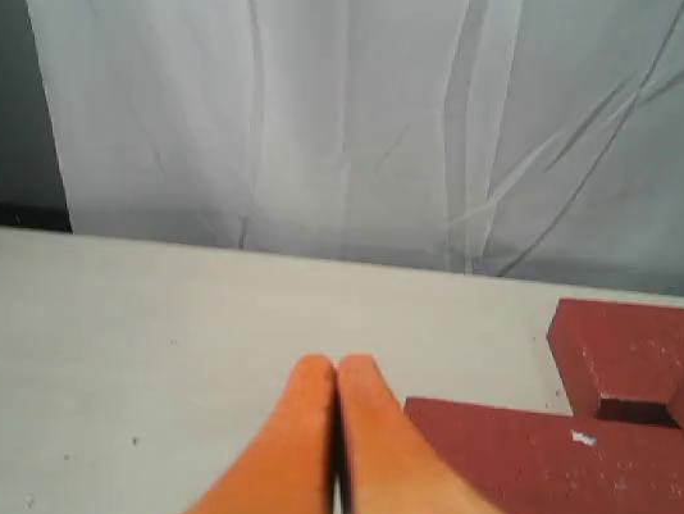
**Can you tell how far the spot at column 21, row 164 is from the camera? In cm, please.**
70 cm

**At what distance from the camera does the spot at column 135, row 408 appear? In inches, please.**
19 in

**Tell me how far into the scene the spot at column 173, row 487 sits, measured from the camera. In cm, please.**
44 cm

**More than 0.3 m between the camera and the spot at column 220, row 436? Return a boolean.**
true

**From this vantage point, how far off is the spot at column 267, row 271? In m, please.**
0.65 m

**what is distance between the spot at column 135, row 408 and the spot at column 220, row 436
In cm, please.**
7 cm

